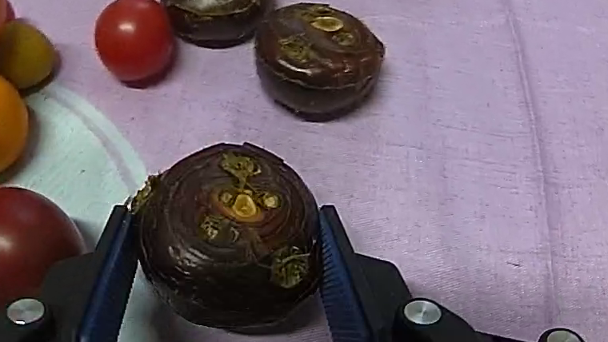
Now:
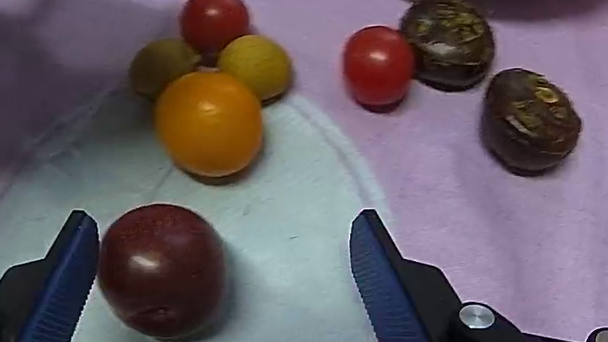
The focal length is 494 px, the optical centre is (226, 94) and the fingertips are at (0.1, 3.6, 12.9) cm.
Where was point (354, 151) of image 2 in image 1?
[117, 132]
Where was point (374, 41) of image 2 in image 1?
[123, 11]
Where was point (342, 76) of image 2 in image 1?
[99, 56]
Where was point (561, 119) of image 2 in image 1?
[347, 46]
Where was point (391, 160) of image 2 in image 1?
[159, 133]
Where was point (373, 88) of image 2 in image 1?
[129, 61]
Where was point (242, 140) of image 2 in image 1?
[2, 136]
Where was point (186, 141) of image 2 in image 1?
out of view
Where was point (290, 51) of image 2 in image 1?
[56, 43]
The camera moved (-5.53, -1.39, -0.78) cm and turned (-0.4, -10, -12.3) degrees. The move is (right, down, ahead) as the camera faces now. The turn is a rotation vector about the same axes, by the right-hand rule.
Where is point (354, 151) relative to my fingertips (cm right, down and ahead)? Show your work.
Same point in image 1: (117, 132)
Lens distortion: small
With the camera's turn undone = (117, 132) rotated by (0.4, 10, 12.3) degrees = (199, 113)
Parallax in x = 199 - 354 = -155 px
Pixels from centre = 199 - 226 = -27 px
Depth = (focal length · move right - pixels from centre · move ahead) / parallax = (494 · (-5.53) - (-27) · (-0.78)) / (-155) = (-2731.82 - 21.06) / (-155) = -2752.88 / (-155) = 17.8 cm
Right of the camera = (x - centre x) · depth / focal length = (354 - 226) · 17.8 / 494 = 4.6 cm
Down from the camera = (y - centre y) · depth / focal length = (151 - 94) · 17.8 / 494 = 2.1 cm
From the fingertips = (right, down, depth) - fingertips = (4.6, 2.1, 17.8) - (0.1, 3.6, 12.9) = (4.5, -1.5, 4.9) cm
Between the fingers? no
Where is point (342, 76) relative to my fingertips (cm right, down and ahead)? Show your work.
Same point in image 1: (99, 56)
Lens distortion: small
With the camera's turn undone = (99, 56) rotated by (0.4, 10, 12.3) degrees = (198, 37)
Parallax in x = 198 - 342 = -144 px
Pixels from centre = 198 - 226 = -28 px
Depth = (focal length · move right - pixels from centre · move ahead) / parallax = (494 · (-5.53) - (-28) · (-0.78)) / (-144) = (-2731.82 - 21.84) / (-144) = -2753.66 / (-144) = 19.1 cm
Right of the camera = (x - centre x) · depth / focal length = (342 - 226) · 19.1 / 494 = 4.5 cm
Down from the camera = (y - centre y) · depth / focal length = (76 - 94) · 19.1 / 494 = -0.7 cm
From the fingertips = (right, down, depth) - fingertips = (4.5, -0.7, 19.1) - (0.1, 3.6, 12.9) = (4.4, -4.3, 6.2) cm
Between the fingers? no
